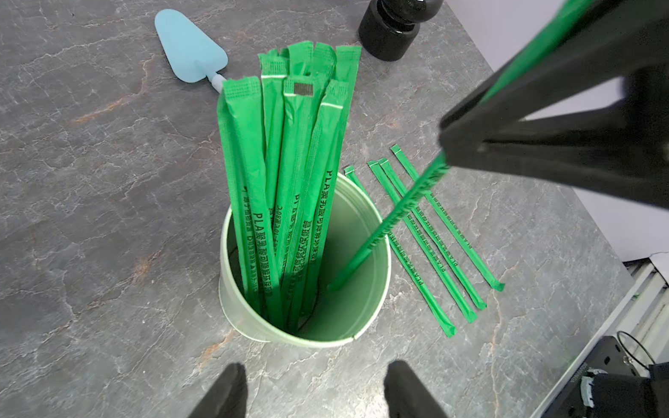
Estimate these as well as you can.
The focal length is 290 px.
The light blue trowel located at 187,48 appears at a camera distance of 36 cm.
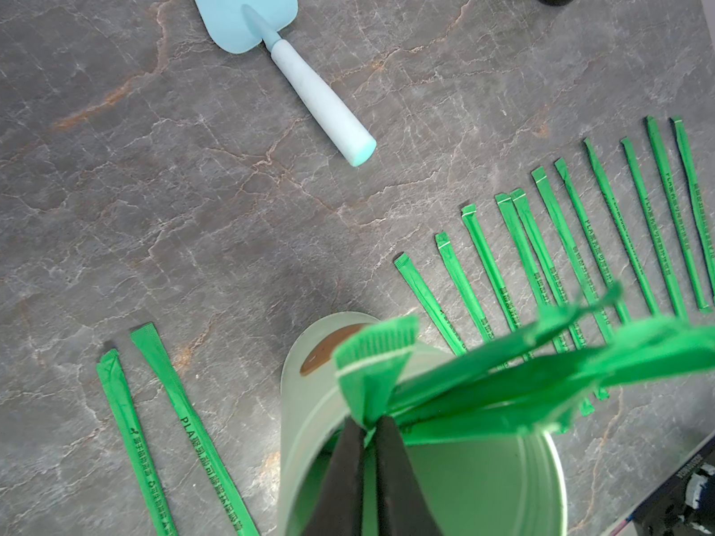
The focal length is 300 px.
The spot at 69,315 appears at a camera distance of 21 cm.
